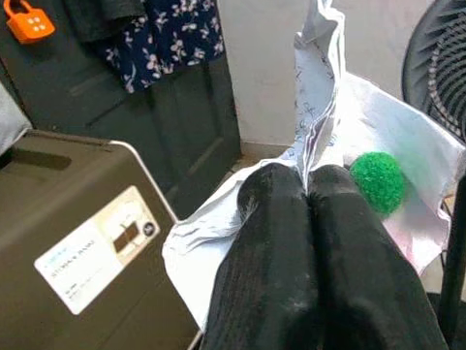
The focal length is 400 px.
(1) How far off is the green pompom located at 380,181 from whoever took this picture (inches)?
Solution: 4.5
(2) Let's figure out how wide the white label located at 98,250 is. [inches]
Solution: 2.0
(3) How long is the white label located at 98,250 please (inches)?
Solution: 3.9
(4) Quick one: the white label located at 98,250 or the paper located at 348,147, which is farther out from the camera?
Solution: white label
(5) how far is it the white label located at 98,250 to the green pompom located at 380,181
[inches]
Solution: 10.4
